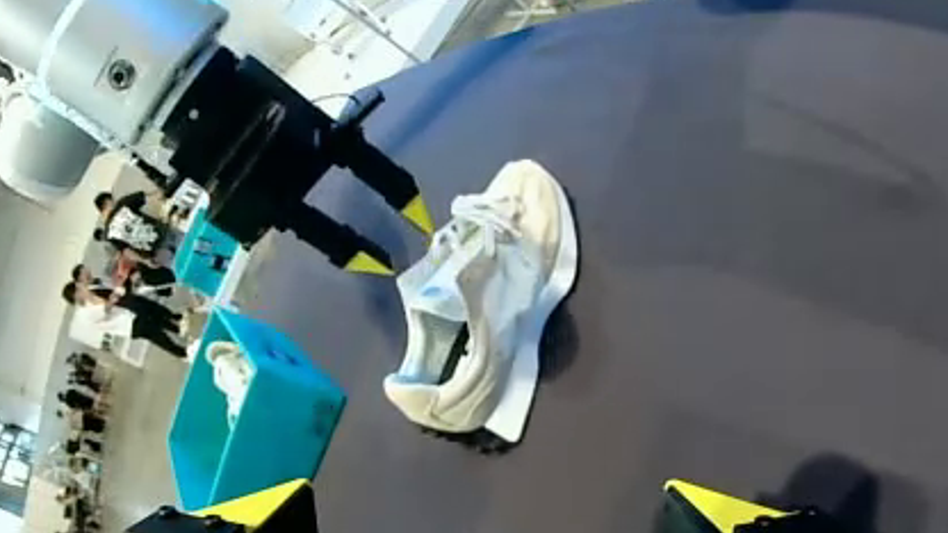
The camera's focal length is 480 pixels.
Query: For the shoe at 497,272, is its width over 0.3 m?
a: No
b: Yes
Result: a
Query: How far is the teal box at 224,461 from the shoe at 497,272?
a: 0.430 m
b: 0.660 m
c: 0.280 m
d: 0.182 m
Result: a
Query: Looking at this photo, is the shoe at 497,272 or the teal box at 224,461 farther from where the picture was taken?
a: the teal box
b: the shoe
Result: a
